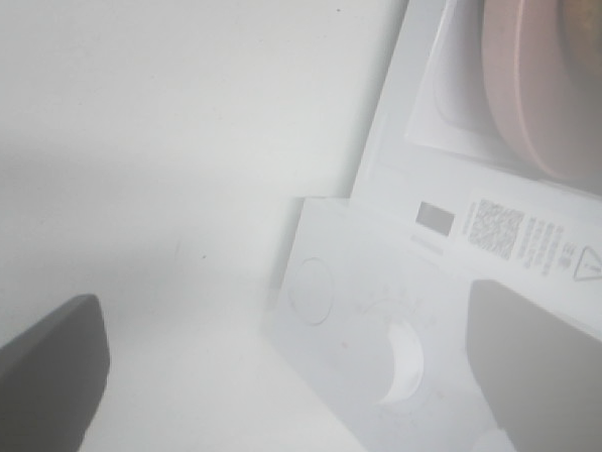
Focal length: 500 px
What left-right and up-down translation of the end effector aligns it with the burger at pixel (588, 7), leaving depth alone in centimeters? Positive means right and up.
[+17, +7]
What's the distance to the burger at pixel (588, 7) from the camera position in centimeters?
28
